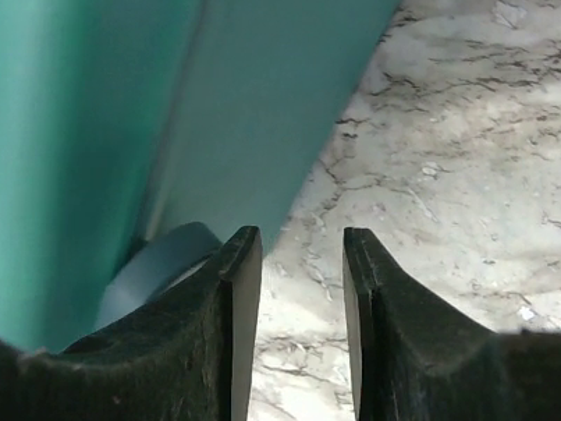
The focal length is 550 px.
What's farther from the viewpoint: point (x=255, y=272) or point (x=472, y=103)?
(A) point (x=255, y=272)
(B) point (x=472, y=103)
B

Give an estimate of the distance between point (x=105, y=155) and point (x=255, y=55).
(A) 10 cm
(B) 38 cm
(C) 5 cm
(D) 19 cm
C

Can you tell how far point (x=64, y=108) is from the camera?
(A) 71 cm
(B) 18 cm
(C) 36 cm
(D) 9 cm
D

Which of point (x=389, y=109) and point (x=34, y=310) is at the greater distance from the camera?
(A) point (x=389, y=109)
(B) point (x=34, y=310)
A

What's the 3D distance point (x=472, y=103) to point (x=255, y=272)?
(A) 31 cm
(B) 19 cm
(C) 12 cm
C

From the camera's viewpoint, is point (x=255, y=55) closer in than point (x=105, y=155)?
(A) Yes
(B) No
B

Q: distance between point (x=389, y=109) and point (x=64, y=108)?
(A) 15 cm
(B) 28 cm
A

